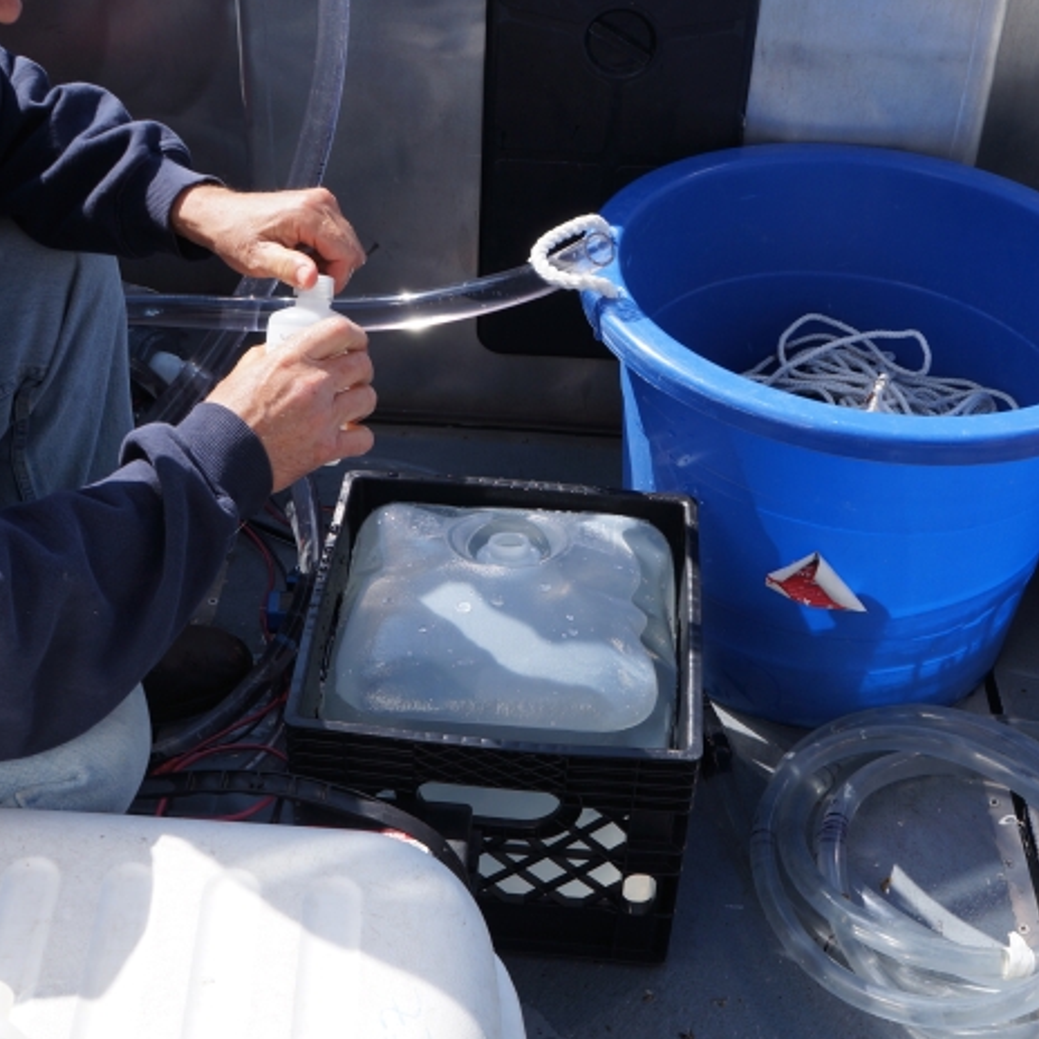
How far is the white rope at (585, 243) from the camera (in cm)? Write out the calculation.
Opposite edges: (530, 254), (614, 254)
True size ≈ 8.8 cm
Apparent size = 614 - 530 = 84 px
Focal length ≈ 1460 px
Depth = focal length × true size / apparent size = 1460 × 8.8 / 84 = 153.0 cm
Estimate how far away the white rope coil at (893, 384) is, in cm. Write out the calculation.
Opposite edges: (756, 365), (1016, 408)
True size ≈ 32.0 cm
Apparent size = √((1016 - 756)² + (408 - 365)²) = 264 px
Depth = focal length × true size / apparent size = 1460 × 32.0 / 264 = 177.0 cm
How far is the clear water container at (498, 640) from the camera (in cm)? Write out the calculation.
Opposite edges: (339, 606), (675, 640)
True size ≈ 31.0 cm
Apparent size = √((675 - 339)² + (640 - 606)²) = 338 px
Depth = focal length × true size / apparent size = 1460 × 31.0 / 338 = 133.9 cm
